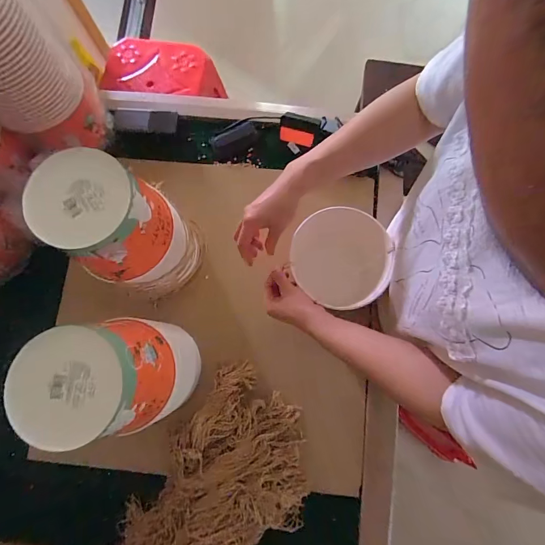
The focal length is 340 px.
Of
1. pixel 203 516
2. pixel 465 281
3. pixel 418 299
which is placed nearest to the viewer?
pixel 465 281

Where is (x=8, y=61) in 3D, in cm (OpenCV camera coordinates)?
(-39.3, -31.4, 51.2)

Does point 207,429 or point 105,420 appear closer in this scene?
point 105,420

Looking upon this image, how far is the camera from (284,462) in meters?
0.582

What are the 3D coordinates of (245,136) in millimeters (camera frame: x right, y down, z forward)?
(-57, -284, 719)

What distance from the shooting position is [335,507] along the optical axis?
59.5 centimetres

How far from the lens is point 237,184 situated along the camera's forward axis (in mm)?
698

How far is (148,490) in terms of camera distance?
59.3cm

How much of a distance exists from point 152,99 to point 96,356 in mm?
595

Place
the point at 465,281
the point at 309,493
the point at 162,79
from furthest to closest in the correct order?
the point at 162,79 > the point at 309,493 > the point at 465,281

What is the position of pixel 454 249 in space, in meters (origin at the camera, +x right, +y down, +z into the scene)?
(0.181, -0.023, 0.342)

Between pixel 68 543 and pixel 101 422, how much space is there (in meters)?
0.440

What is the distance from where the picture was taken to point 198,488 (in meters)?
0.548

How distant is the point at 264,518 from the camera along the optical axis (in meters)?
0.539

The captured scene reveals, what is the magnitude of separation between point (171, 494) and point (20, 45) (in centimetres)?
72.8

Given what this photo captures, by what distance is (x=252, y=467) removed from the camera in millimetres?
558

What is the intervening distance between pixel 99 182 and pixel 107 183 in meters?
0.010

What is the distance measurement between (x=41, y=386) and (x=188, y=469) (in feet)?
0.954

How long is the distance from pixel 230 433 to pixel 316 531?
8.77 inches

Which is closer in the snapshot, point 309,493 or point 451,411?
point 451,411

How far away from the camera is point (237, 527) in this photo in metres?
0.523

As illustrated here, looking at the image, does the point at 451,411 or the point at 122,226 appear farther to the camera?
the point at 122,226

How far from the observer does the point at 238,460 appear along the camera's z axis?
1.833ft
